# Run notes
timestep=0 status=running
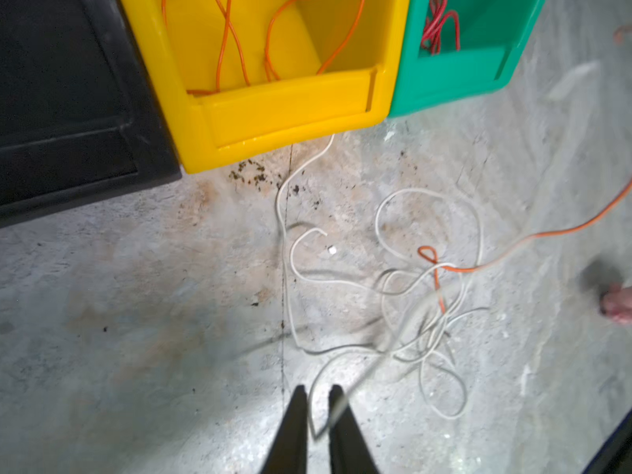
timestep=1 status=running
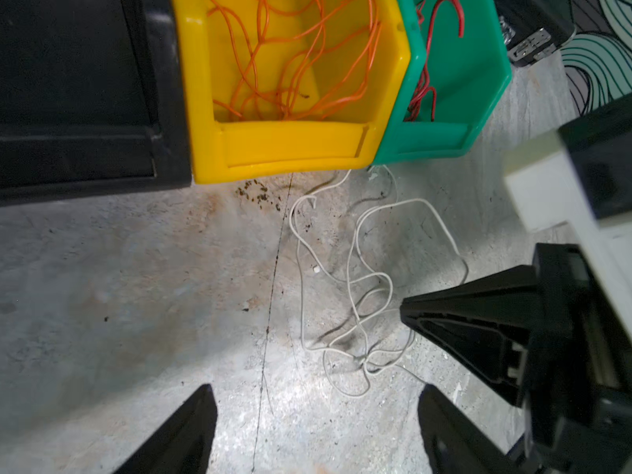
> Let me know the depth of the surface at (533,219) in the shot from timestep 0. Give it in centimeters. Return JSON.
{"answer_cm": 23.8}
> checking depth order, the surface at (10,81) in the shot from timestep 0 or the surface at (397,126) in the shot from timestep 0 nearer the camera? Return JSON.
{"answer": "surface at (10,81) in the shot from timestep 0"}
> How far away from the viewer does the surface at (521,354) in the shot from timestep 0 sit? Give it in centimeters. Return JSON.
{"answer_cm": 20.6}
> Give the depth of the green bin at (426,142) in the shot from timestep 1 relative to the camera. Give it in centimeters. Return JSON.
{"answer_cm": 21.4}
